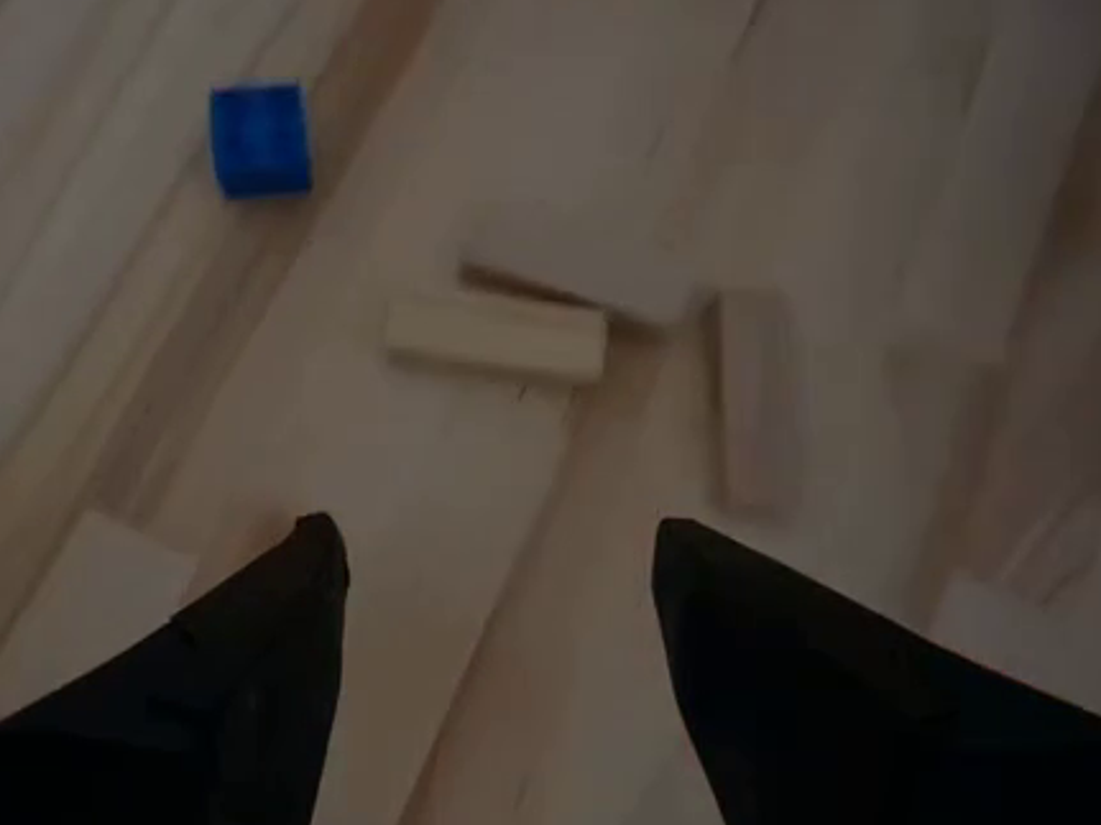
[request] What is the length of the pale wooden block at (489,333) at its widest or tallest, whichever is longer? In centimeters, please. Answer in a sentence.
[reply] The maximum extent of the pale wooden block at (489,333) is roughly 7.2 centimetres.
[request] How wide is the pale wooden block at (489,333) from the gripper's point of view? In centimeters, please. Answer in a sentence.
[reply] The true width of the pale wooden block at (489,333) is 2.4 centimetres.
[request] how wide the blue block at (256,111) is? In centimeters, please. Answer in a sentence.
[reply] The real width of the blue block at (256,111) is roughly 3.2 centimetres.
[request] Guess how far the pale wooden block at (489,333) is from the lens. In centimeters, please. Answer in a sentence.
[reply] The pale wooden block at (489,333) has a depth from the camera of 27.5 centimetres.
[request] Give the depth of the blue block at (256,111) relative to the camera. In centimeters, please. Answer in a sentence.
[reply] Seen from the camera, the blue block at (256,111) lies at a depth of 28.0 centimetres.
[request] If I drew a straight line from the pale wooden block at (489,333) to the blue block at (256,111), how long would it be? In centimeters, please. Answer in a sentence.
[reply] The 3D distance between the pale wooden block at (489,333) and the blue block at (256,111) comes to 11.0 centimetres.
